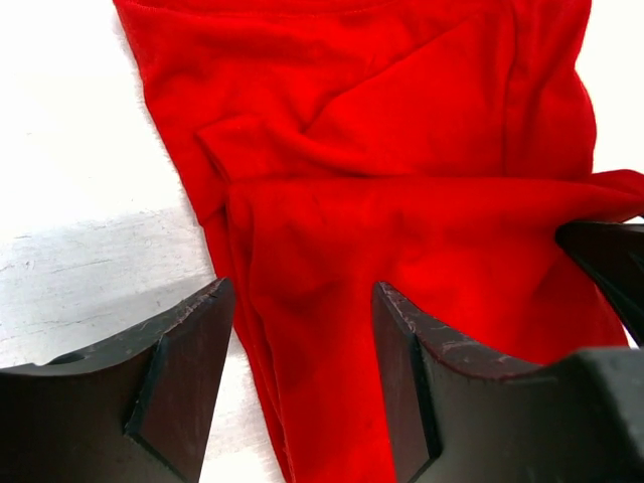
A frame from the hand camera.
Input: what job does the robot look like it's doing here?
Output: it looks like it's folding or handling a piece of fabric on a flat surface.
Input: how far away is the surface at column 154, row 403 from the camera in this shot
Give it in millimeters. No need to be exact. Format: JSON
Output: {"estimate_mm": 80}
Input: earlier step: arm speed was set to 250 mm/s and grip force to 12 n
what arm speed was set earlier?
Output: 250 mm/s
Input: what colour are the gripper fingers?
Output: the gripper fingers are black.
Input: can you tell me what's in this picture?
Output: dark gripper fingers are over a partly folded red cloth lying on a pale, whitish surface, with another dark gripper-like part holding the fabric at the right.
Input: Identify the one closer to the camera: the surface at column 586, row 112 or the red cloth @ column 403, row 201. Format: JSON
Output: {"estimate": "red cloth @ column 403, row 201"}
